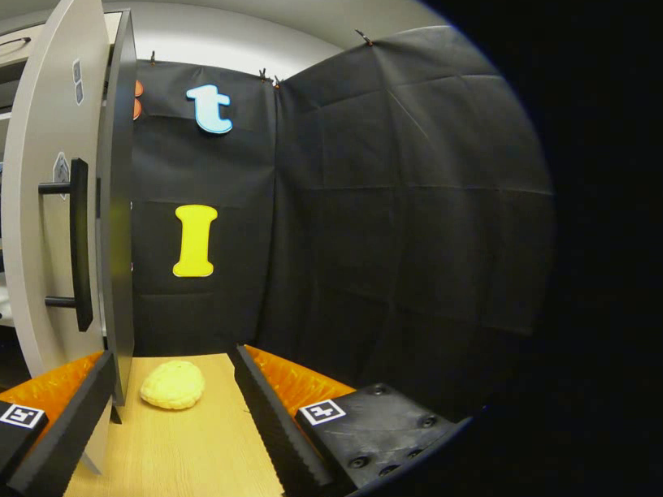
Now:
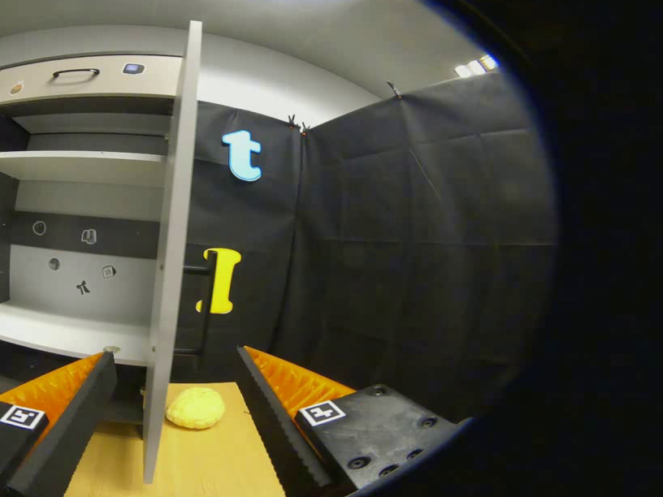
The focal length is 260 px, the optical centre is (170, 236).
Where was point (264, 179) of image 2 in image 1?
[236, 131]
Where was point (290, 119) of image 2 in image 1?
[261, 73]
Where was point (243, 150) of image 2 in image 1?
[210, 103]
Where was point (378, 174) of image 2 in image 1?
[358, 116]
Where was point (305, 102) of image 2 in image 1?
[281, 60]
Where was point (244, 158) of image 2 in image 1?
[211, 111]
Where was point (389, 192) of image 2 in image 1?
[373, 134]
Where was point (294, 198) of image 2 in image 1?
[271, 150]
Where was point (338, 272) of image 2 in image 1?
[325, 225]
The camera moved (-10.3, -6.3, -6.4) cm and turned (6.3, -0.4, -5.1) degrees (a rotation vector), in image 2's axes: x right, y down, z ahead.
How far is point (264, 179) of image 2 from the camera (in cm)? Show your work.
Same point in image 1: (236, 131)
Lens distortion: too large to triangulate
Depth ~ 108.3 cm
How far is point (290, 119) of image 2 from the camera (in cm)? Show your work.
Same point in image 1: (261, 73)
Lens distortion: too large to triangulate
Depth ~ 115.9 cm
